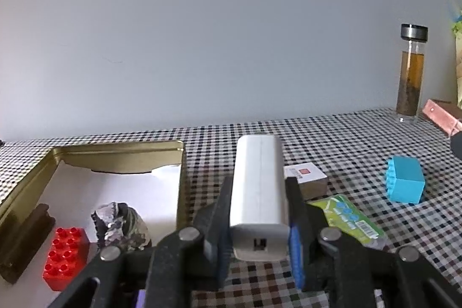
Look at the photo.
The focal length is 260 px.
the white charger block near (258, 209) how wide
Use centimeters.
about 2.0 centimeters
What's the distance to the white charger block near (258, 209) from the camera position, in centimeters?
about 8.8 centimeters
